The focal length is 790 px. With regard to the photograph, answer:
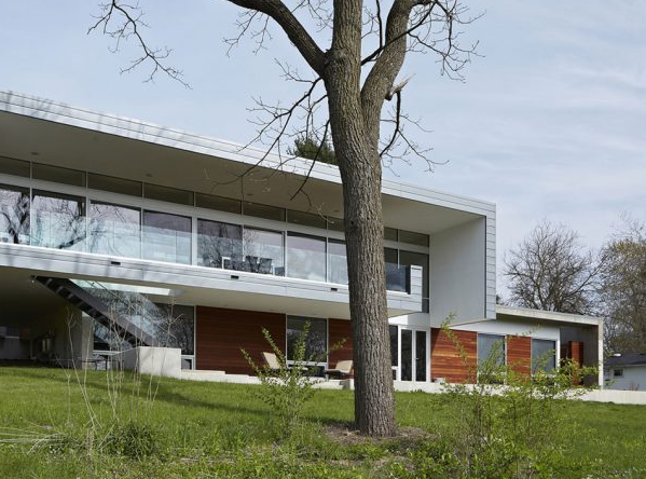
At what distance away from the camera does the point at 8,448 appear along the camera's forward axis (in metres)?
6.58

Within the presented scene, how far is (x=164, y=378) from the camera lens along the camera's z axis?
51.2ft

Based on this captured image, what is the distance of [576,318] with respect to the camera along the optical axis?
29.6 meters

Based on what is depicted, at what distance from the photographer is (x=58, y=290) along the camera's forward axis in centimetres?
1892

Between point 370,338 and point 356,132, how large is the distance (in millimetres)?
2411

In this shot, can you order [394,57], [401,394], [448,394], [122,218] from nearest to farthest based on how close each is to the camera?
[448,394]
[394,57]
[401,394]
[122,218]

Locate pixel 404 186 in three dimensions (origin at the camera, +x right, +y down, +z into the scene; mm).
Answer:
(2307, -1504, 22191)

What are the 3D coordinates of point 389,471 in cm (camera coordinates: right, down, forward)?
(54, 187, 638)

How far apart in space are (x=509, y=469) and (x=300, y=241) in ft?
62.8

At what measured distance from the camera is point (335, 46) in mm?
9446

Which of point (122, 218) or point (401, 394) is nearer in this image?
point (401, 394)

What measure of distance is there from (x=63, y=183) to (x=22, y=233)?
9.02 ft

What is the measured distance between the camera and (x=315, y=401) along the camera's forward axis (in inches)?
486

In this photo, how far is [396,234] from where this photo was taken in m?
26.5

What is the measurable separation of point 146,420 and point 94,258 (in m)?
11.3

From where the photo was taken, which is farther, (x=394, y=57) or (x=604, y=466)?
(x=394, y=57)

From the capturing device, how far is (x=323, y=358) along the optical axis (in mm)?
23891

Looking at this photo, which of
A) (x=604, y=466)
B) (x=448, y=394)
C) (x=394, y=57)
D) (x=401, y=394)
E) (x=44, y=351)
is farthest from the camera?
(x=44, y=351)

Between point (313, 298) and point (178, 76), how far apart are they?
10.0m

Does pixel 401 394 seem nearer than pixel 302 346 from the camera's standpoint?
No

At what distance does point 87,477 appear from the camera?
224 inches

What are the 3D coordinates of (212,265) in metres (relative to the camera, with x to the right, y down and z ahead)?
(-2.82, 0.68, 20.30)

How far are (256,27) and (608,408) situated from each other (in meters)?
12.3
